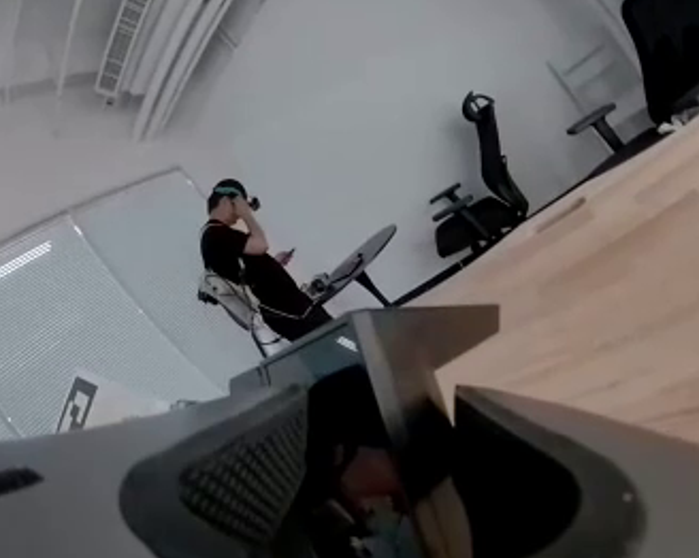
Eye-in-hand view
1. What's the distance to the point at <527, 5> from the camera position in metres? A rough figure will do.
1.3 meters
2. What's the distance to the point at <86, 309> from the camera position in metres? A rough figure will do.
1.7 meters
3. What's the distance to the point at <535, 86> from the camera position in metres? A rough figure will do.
1.5 meters
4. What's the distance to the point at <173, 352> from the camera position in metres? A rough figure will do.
2.0 meters
